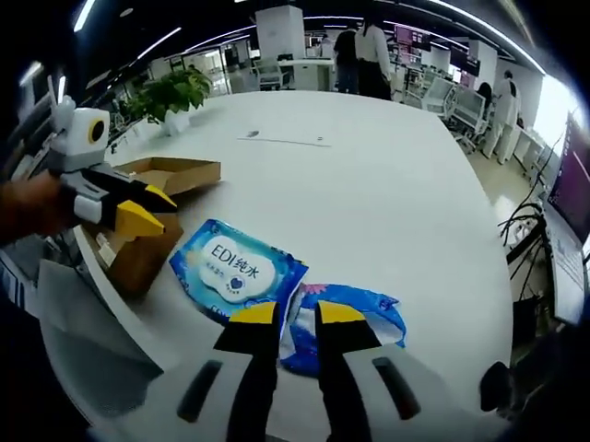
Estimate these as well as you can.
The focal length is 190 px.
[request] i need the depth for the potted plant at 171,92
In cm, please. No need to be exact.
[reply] 54
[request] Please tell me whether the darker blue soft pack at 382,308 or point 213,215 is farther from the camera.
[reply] point 213,215
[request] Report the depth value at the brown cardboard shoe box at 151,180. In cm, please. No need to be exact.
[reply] 37
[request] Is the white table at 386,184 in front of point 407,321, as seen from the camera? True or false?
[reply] false
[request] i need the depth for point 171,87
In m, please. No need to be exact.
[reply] 0.52
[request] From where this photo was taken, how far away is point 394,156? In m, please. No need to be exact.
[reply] 0.43
